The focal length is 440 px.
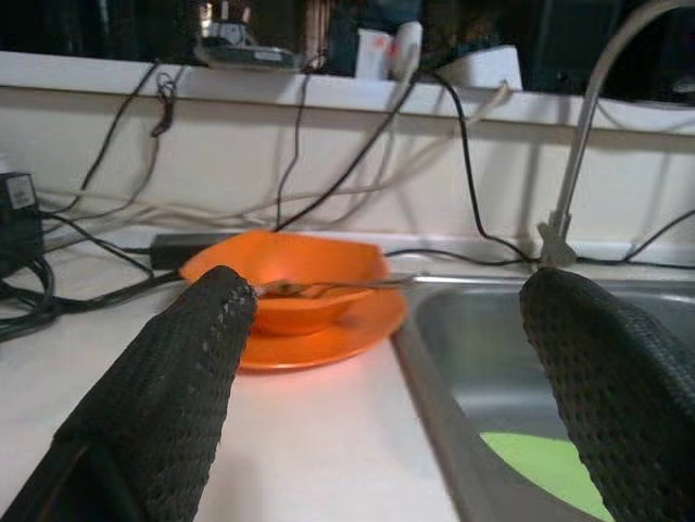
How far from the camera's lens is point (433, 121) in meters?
0.592

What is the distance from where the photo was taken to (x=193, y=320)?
75 mm

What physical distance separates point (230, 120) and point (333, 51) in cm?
16.8

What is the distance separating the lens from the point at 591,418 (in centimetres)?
7.4

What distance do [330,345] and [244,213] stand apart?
26.7cm

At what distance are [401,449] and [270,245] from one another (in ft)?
0.929

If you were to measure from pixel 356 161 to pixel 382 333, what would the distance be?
0.880ft

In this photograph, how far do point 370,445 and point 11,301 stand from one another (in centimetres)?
38.5

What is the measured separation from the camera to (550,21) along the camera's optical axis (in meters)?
0.630

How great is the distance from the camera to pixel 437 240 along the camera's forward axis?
2.123 feet

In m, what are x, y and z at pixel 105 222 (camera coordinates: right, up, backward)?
(-0.329, 0.051, -0.582)

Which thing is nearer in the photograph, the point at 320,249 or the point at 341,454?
the point at 341,454

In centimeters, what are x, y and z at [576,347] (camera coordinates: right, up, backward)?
(4.1, -1.6, -8.0)

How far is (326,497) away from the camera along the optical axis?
0.247m

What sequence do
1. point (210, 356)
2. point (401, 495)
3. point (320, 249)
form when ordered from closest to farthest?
1. point (210, 356)
2. point (401, 495)
3. point (320, 249)

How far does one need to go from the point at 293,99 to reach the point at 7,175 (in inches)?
13.38

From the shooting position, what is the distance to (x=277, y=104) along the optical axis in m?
0.559

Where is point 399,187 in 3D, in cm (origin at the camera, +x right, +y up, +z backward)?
(6.7, 10.3, -62.0)

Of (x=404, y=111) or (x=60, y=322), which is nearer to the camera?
(x=60, y=322)

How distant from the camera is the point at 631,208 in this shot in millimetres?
668

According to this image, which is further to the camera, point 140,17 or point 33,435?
point 140,17

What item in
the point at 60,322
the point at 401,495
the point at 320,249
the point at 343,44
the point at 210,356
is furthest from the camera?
the point at 343,44

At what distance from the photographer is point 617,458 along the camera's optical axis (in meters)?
0.068
